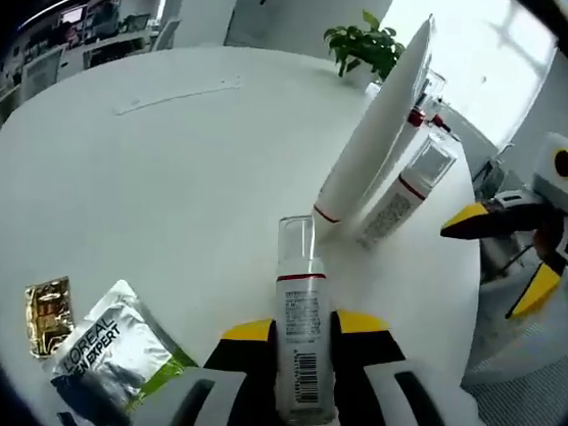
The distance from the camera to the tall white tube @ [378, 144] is 0.113 m.
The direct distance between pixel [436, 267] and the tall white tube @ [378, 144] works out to 0.199 m.
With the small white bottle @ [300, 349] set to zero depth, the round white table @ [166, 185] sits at 0.103 m.
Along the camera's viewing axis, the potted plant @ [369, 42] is 0.597 m out.
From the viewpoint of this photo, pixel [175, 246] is 0.154 m away.
